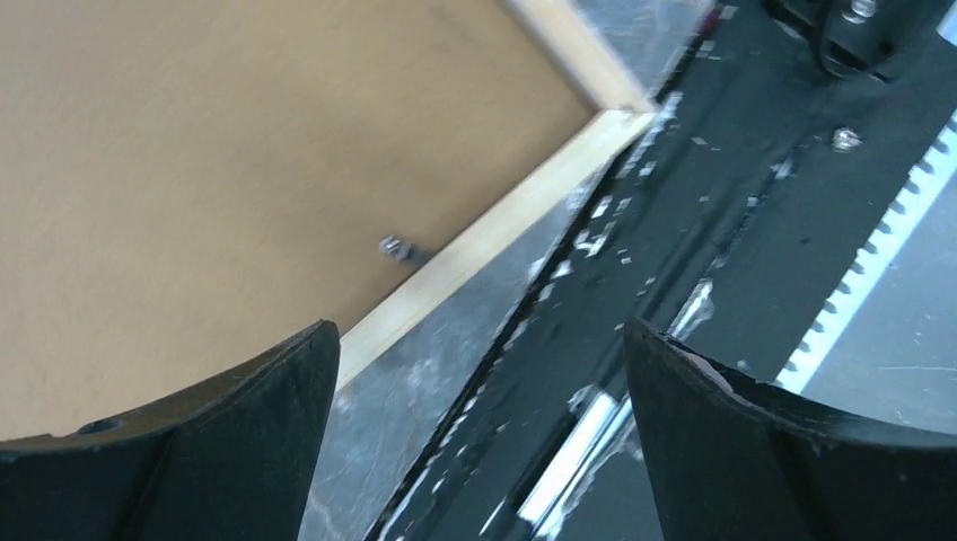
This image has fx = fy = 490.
### Give the horizontal offset in the image from the fingertips to the board at <237, 135>.
Estimate: 4 inches left.

### If we only count the gripper's forward direction, how far is the board at <237, 135> from the fingertips?
4 inches along the approach axis.

